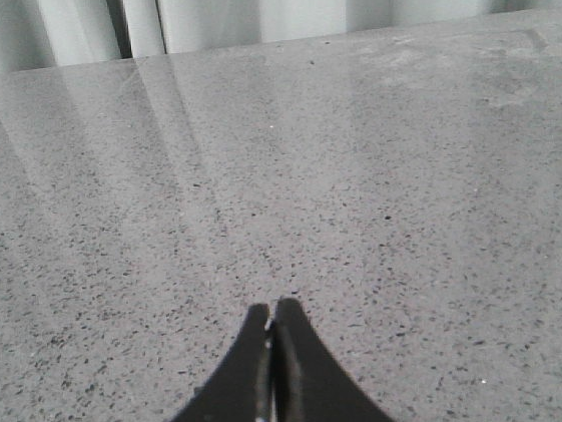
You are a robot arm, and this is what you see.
For this image, determine the depth of the surface at <233, 326>. Roughly is fine.
0.21 m

For this image, determine the depth of the surface at <240, 343>. Roughly is fine.
0.09 m

For this image, determine the depth of the surface at <25, 378>. Roughly is fine.
0.20 m

For this image, determine the depth of the surface at <40, 357>. Roughly is fine.
0.21 m

For this image, determine the depth of the surface at <374, 219>. Roughly is fine.
0.27 m

For this image, determine the depth of the surface at <98, 47>. Roughly is fine.
0.62 m

